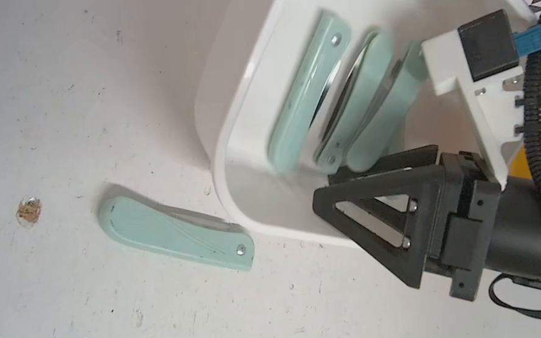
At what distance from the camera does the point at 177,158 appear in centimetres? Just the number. 25.5
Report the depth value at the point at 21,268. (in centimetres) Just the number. 19.6
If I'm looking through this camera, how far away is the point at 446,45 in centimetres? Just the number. 24.6
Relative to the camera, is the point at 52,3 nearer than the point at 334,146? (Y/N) Y
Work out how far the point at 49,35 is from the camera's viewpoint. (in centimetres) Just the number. 20.8
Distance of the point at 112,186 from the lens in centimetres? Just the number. 22.7
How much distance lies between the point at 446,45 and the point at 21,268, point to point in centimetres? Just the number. 25.6
